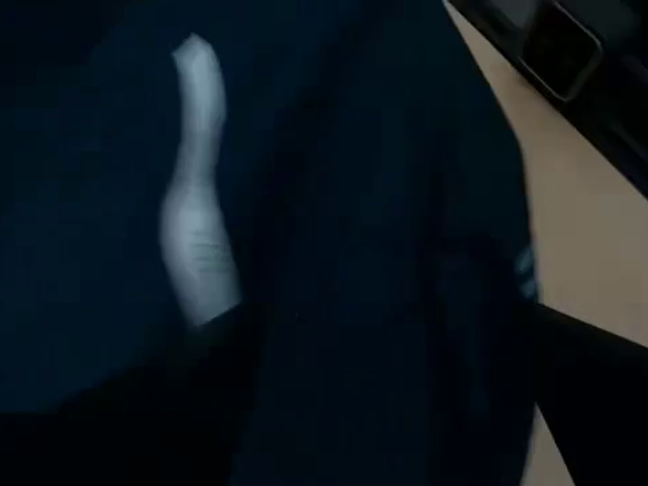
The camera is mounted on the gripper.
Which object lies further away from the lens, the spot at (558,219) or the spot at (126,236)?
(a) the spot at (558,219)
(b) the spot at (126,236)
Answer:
(a)
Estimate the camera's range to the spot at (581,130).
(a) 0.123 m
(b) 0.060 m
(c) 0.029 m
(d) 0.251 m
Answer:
(d)
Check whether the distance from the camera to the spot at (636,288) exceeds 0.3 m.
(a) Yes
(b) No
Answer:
(b)
